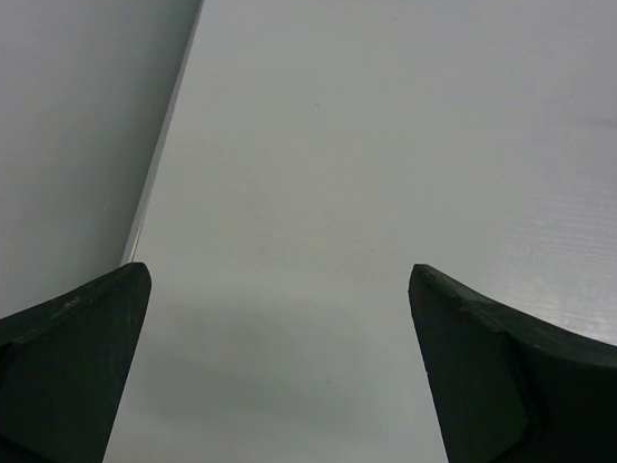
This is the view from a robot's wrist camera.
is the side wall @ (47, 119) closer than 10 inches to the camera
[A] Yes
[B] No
B
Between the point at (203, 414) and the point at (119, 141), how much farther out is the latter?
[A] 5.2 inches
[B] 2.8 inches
A
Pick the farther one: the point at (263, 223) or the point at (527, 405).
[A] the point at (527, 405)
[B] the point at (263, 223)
B
